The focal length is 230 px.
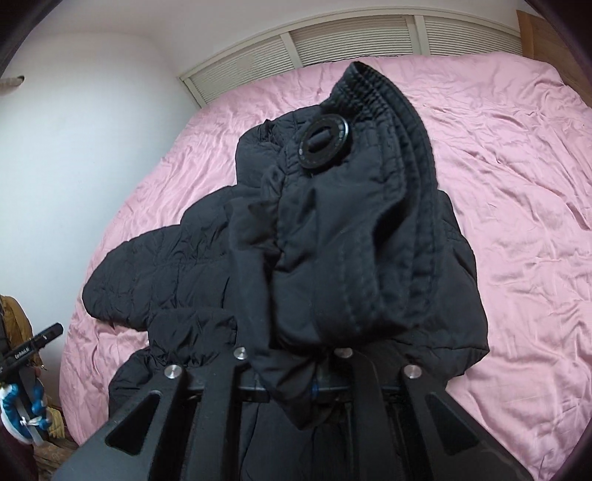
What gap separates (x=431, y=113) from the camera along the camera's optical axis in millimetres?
424

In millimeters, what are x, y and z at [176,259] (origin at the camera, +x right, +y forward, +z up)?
(-209, 372, -18)

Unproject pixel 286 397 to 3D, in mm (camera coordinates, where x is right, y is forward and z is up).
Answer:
(-2, 66, -50)

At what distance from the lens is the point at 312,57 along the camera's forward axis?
93.1 cm

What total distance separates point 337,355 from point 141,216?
27.72 inches

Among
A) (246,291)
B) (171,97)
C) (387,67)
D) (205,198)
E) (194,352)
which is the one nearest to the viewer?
(246,291)

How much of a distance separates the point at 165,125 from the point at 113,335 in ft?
4.167

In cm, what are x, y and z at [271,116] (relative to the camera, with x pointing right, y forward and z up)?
(-6.8, 65.7, 44.2)

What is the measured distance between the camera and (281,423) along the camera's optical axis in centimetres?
18.4

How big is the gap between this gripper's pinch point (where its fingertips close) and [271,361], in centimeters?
6.0

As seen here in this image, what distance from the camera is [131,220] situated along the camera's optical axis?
592 mm

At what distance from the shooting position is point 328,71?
0.727m

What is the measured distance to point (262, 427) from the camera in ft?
0.611

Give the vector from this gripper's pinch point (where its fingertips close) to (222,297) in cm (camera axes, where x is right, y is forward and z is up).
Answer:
(-10.3, 18.4, -3.3)

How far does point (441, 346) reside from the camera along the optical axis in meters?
0.164

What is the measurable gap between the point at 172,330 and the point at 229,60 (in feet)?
4.896

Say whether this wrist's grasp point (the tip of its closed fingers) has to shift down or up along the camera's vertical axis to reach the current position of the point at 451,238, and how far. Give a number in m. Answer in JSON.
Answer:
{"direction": "up", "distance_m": 0.049}

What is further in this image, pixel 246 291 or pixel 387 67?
pixel 387 67

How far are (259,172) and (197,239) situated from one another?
16.4 centimetres

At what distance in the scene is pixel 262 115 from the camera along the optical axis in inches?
26.86

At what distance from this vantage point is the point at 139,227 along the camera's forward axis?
54.6cm

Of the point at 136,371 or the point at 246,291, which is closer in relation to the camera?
the point at 246,291

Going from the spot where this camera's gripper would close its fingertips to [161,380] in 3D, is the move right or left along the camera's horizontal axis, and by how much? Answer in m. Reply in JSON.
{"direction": "left", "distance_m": 0.046}

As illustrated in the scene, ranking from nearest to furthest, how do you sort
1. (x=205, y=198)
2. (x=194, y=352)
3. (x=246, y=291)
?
(x=246, y=291) < (x=194, y=352) < (x=205, y=198)

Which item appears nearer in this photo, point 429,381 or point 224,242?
point 429,381

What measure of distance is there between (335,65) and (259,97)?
37.1cm

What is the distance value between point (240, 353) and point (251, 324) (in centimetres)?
2.1
